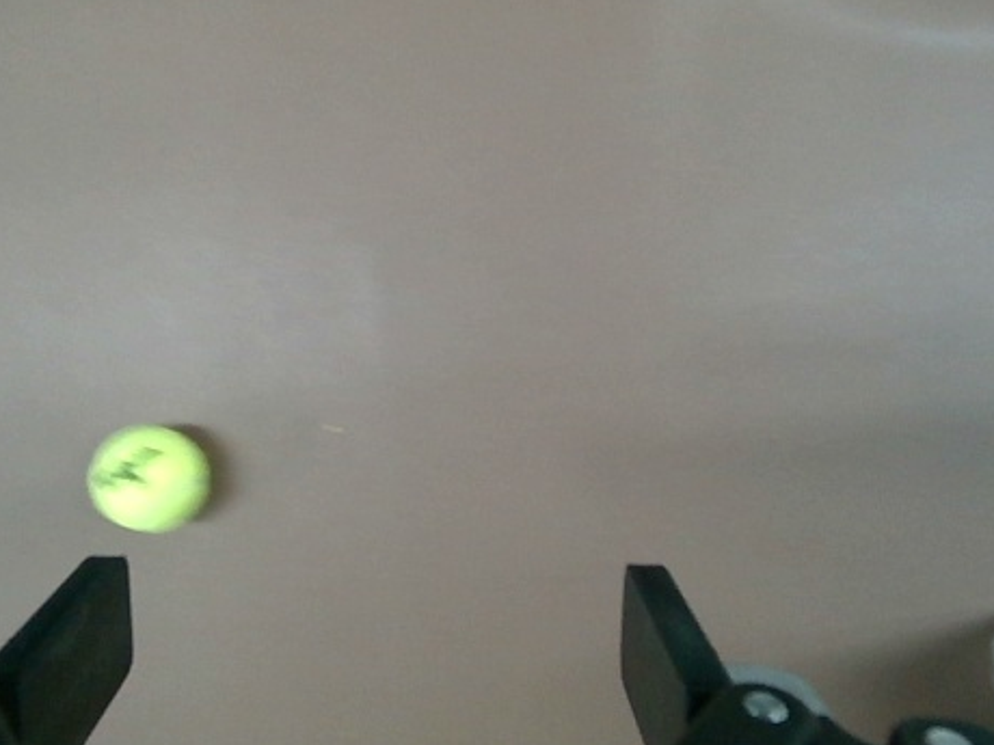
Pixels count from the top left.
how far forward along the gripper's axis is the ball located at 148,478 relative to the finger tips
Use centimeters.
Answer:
35.9 cm
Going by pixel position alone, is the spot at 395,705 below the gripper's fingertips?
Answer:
yes
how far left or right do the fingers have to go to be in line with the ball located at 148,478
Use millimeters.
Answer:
169 mm left
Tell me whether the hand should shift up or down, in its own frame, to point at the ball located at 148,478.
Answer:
down
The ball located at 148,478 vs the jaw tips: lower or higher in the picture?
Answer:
higher
